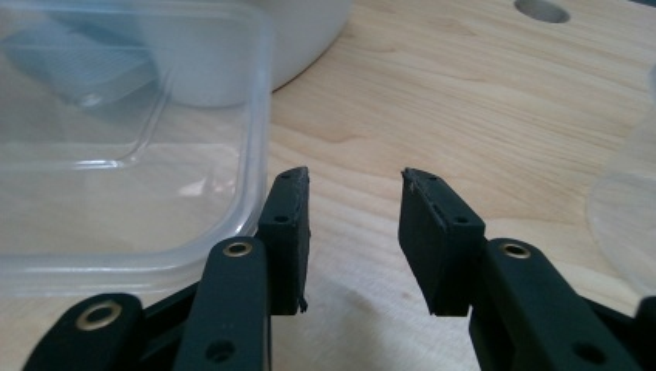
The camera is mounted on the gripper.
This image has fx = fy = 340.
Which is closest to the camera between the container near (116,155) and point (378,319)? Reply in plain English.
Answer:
In the depth comparison of the container near (116,155) and point (378,319), the closer one is point (378,319).
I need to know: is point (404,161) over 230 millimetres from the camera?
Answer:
no
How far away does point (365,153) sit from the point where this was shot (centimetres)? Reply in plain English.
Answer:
From the lens, point (365,153) is about 17.4 centimetres away.
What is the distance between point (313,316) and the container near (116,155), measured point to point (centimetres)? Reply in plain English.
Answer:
The actual distance between point (313,316) and the container near (116,155) is close to 12.0 centimetres.
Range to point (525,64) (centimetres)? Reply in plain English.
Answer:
The range from the camera to point (525,64) is 24.3 centimetres.
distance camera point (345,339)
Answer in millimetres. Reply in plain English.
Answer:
The camera is separated from point (345,339) by 118 millimetres.
